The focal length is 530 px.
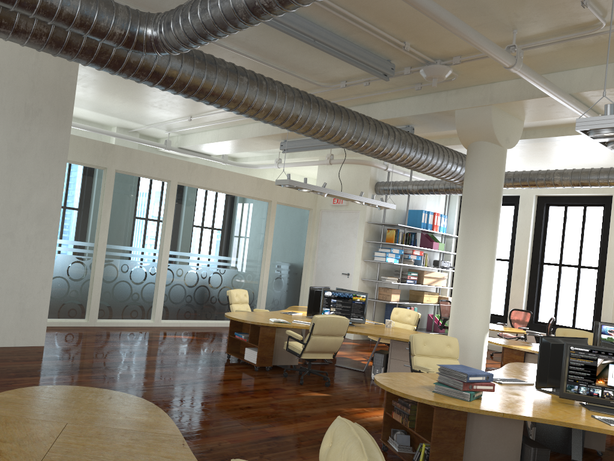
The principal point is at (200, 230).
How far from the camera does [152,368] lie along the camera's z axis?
740 centimetres

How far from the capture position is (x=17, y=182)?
7630mm

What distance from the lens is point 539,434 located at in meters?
5.82

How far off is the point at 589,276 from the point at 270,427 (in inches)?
667

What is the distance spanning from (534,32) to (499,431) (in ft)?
13.5

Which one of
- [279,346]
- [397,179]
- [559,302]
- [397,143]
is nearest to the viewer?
[397,143]

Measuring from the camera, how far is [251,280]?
41.4 feet

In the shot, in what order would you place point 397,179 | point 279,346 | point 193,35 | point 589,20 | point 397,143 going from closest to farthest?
point 193,35
point 589,20
point 397,143
point 279,346
point 397,179

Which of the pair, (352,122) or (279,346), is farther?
(279,346)

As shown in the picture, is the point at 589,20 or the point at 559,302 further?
the point at 559,302

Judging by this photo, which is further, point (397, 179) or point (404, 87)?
point (397, 179)

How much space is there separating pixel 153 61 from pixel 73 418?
11.4 feet

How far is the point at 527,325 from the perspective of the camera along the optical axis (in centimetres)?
1212

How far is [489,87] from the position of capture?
730cm

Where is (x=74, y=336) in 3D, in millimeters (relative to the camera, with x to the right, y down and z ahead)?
(-2137, 1785, 8969)

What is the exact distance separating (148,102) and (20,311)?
15.9 feet

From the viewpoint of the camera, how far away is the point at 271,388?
7.04 meters

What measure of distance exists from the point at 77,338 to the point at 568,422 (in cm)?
682

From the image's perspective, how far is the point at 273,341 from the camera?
804 centimetres

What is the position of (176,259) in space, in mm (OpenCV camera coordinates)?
(-514, 605, 11292)

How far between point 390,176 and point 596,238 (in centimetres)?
953

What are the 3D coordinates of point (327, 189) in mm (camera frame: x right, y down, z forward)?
(2134, -691, 8942)

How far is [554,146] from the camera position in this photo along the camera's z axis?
10.2 meters
